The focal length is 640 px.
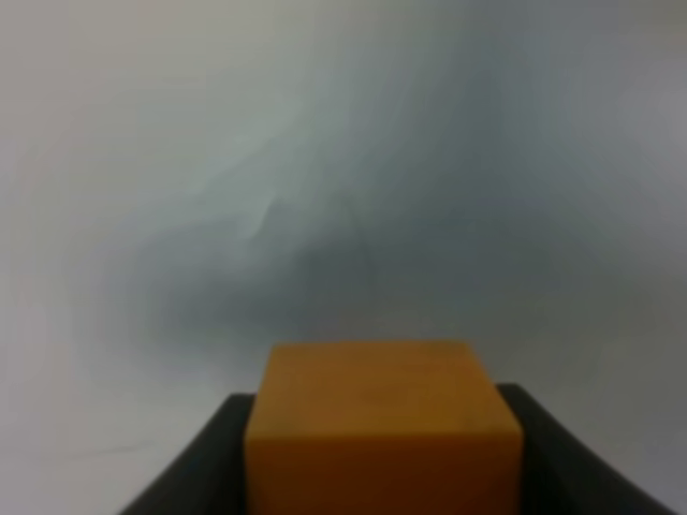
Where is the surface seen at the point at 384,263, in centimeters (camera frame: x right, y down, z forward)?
(1.1, 0.0, 16.6)

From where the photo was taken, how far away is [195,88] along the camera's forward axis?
0.541 feet

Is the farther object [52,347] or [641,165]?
[52,347]

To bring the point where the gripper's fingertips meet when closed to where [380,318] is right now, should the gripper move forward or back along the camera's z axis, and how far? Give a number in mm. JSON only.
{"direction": "forward", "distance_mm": 48}

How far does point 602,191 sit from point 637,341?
0.123 feet

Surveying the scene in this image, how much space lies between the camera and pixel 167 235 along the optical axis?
171 mm

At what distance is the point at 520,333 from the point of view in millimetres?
161

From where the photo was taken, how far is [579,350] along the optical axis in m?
0.160

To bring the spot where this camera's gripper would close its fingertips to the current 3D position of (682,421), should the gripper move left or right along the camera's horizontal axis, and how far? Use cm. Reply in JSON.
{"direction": "right", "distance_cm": 4.7}

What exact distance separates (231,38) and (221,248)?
0.173 ft

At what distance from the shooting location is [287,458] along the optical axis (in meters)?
0.101

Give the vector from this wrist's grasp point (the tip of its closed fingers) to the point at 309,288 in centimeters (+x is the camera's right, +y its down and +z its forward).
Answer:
(-1.3, -2.4, 4.9)

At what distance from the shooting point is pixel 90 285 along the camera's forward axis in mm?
175

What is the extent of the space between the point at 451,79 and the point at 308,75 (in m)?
0.035

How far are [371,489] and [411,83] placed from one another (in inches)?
3.76

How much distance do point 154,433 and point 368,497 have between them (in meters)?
0.096

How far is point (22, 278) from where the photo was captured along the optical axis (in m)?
0.177

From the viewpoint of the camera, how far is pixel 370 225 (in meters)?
0.165

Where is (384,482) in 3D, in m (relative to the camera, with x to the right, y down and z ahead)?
(0.007, 0.034, 0.101)

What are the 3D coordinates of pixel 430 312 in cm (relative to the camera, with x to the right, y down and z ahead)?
(2.3, 1.3, 16.6)

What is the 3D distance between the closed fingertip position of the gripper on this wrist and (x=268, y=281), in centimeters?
6.1

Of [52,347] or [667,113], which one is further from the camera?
[52,347]

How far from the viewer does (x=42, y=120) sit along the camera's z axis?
17.1 cm
